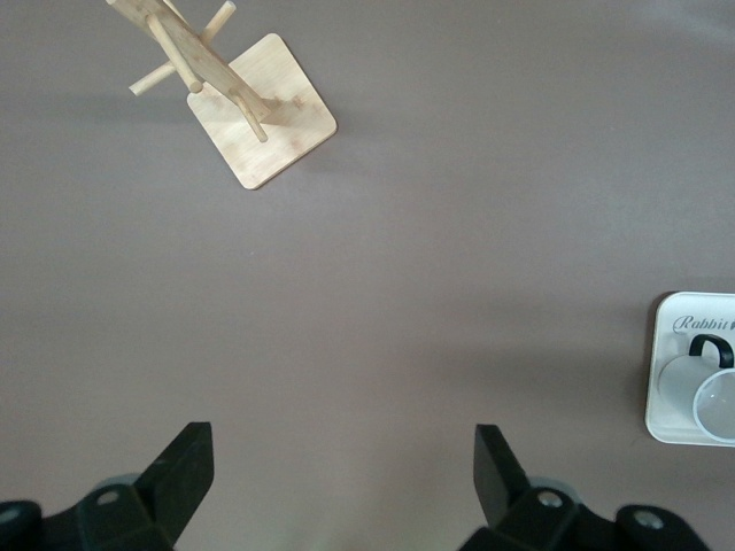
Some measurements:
The distance from the camera to the tray at (659, 411) is 64cm.
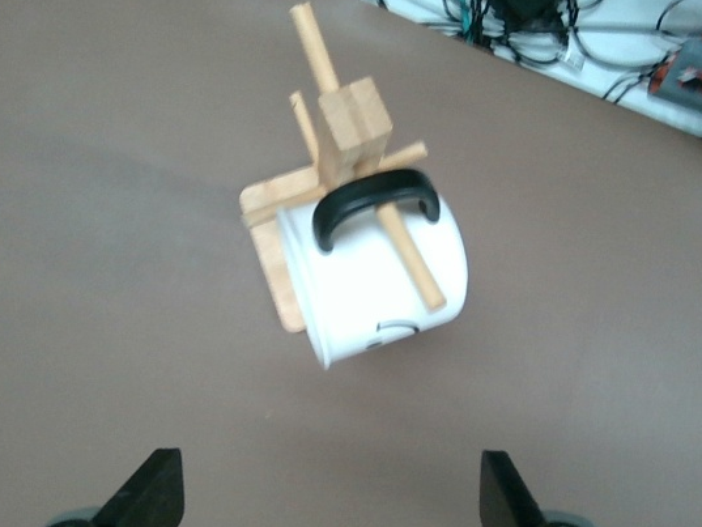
The distance from the camera to the post at (348, 124) is 22cm.
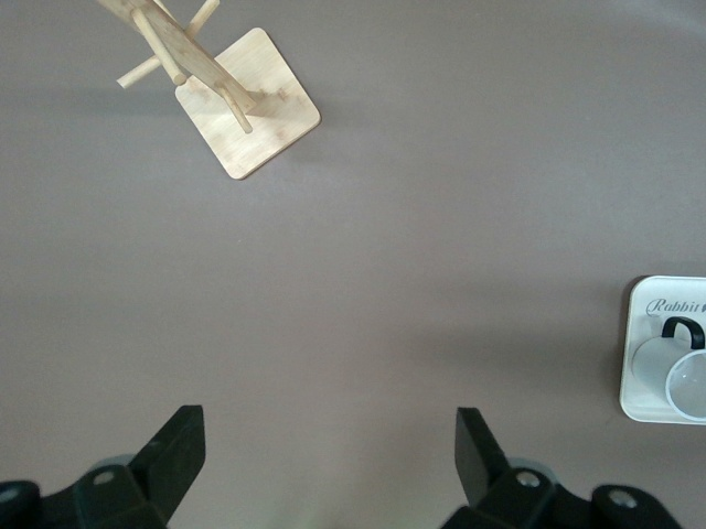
The distance from the camera to the spot at pixel (284, 152) is 63cm.
